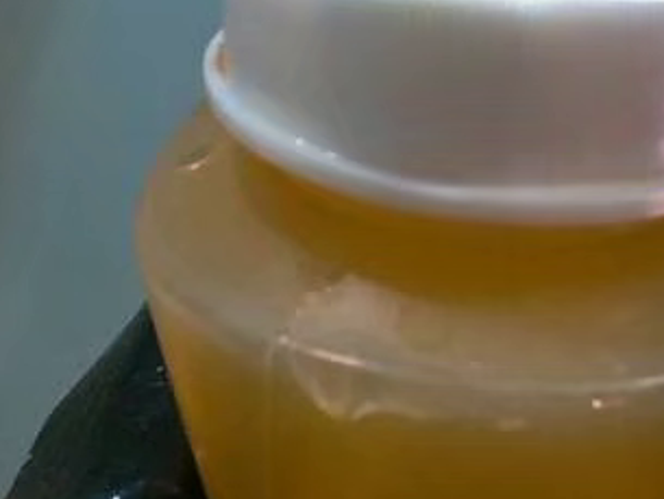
Please tell me the depth of the spot at pixel (153,380) as seen from the camera.
A: 3 inches
B: 5 inches
A

Compute the depth of the spot at pixel (123,351) in camera coordinates.
A: 2 inches
B: 4 inches
C: 7 inches
D: 3 inches
D

Give an estimate of the distance between the spot at pixel (75,456) and the spot at pixel (334,195).
1 inch

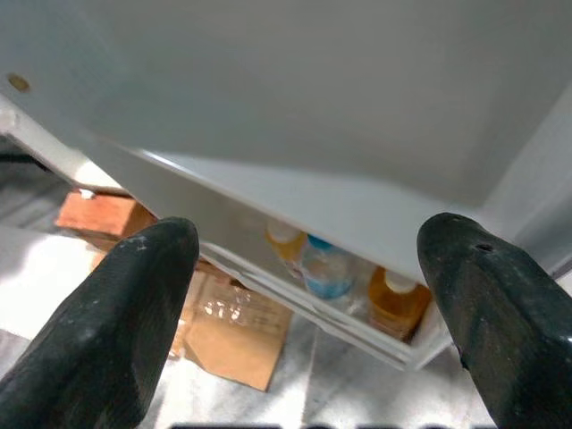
Please tell me the depth of the spot at pixel (271,400) as seen from the camera.
A: 29 inches
B: 14 inches
C: 61 inches
D: 6 inches
A

Compute the depth of the spot at pixel (481,304) in camera coordinates.
A: 3 inches
B: 1 inch
A

Give an estimate of the distance between the spot at pixel (481,304) and the bottles seen at (332,273).
A: 13 inches
B: 25 inches
A

